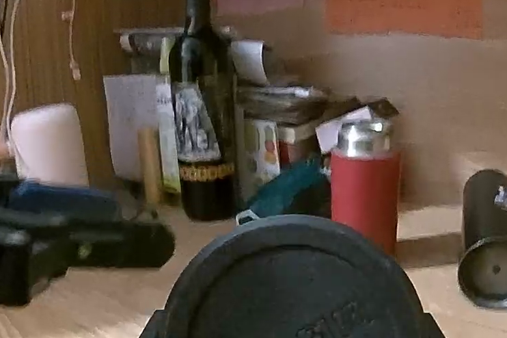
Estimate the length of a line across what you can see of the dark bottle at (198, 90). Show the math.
Real size ≈ 7.0 cm
Edges: (172, 93), (234, 88)
Size in the image = √((234 − 172)² + (93 − 88)²) = 62 px
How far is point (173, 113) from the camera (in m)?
0.492
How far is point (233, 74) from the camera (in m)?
0.461
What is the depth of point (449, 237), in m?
0.436
